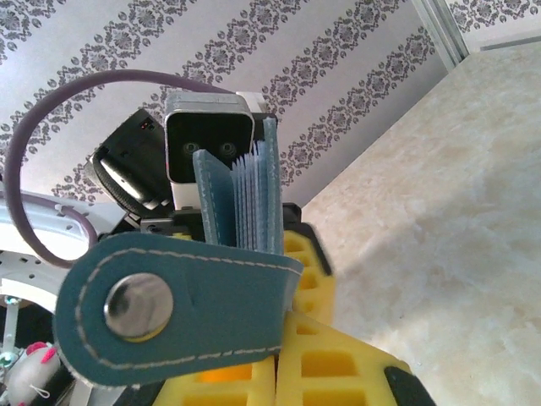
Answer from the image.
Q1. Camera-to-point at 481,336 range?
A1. roughly 304mm

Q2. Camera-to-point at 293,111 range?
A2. roughly 729mm

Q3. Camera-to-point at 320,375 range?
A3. roughly 72mm

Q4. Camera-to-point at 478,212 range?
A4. roughly 404mm

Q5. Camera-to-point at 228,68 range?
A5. roughly 672mm

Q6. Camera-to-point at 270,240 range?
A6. roughly 93mm

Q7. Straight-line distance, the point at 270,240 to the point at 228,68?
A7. roughly 653mm

